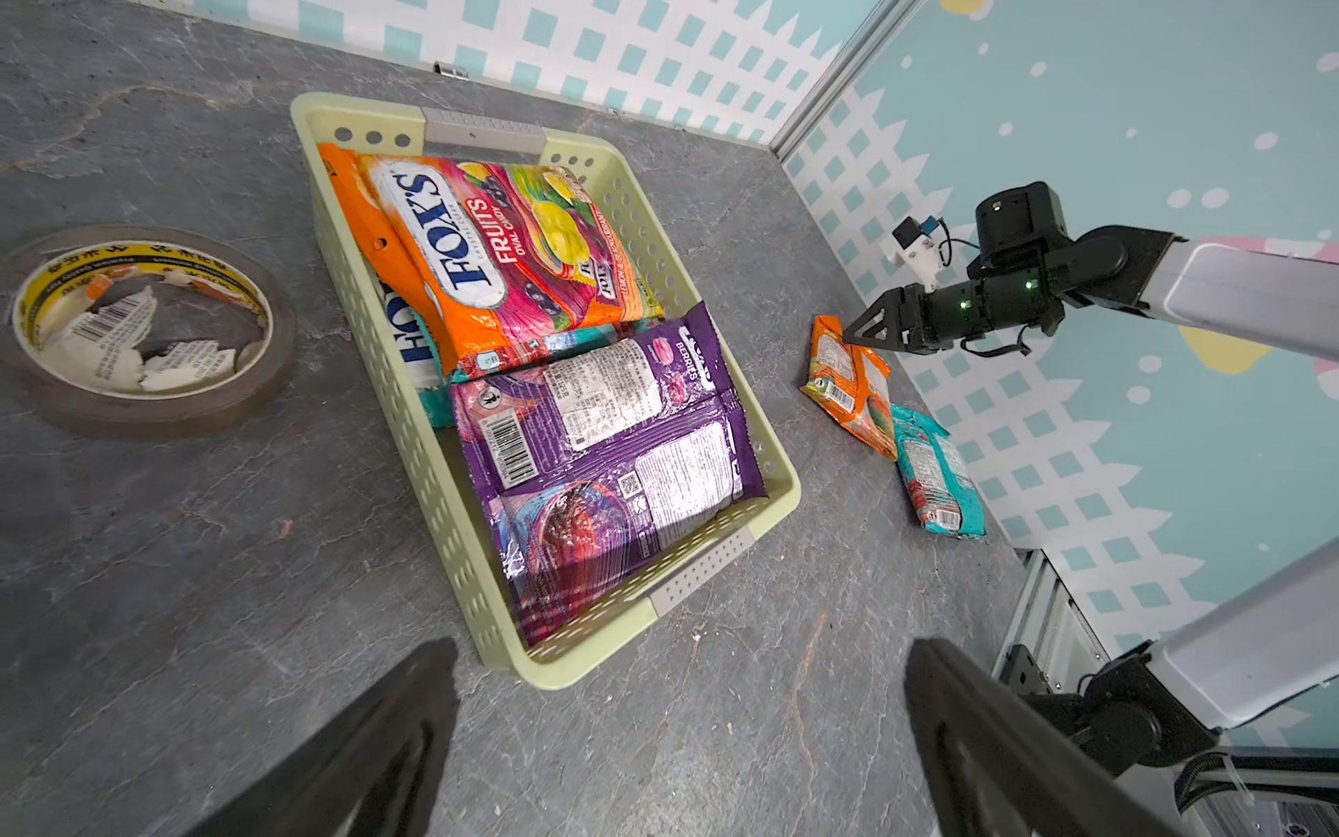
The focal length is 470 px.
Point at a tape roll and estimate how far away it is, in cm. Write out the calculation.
Location: (220, 405)
Edges: (140, 438), (155, 227)
Size in the image = sqrt((155 - 140)^2 + (438 - 227)^2) = 212 px
Physical size ≈ 9.9 cm
Distance = focal length * physical size / size in the image = 470 * 9.9 / 212 = 21.9 cm
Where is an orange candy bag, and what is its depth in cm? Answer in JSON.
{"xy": [848, 373], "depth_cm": 54.6}
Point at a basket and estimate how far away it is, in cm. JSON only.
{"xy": [369, 126], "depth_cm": 25.7}
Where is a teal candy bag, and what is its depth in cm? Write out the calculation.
Location: (932, 466)
Edges: (909, 409), (960, 535)
Size in the image = sqrt((960 - 909)^2 + (535 - 409)^2) = 136 px
Physical size ≈ 16.3 cm
Distance = focal length * physical size / size in the image = 470 * 16.3 / 136 = 56.3 cm
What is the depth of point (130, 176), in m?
0.252
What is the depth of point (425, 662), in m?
0.086
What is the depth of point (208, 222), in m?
0.264
